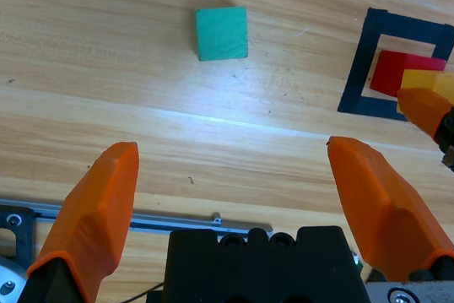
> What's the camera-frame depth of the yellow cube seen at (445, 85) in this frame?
261 millimetres.
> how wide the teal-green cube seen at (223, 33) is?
41 millimetres.
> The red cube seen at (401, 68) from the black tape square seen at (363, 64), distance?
39 millimetres.
